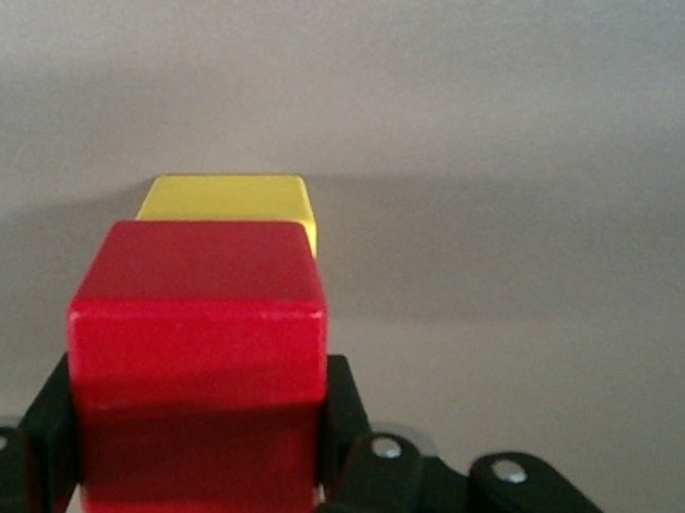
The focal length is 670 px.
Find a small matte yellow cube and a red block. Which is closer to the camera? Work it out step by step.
Small matte yellow cube: pixel (178, 195), depth ~ 20.5 cm
Red block: pixel (197, 320), depth ~ 13.2 cm
Depths: 13.2 < 20.5
Closer to the camera: red block
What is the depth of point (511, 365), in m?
0.243
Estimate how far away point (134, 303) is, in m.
0.133
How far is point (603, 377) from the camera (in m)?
0.243
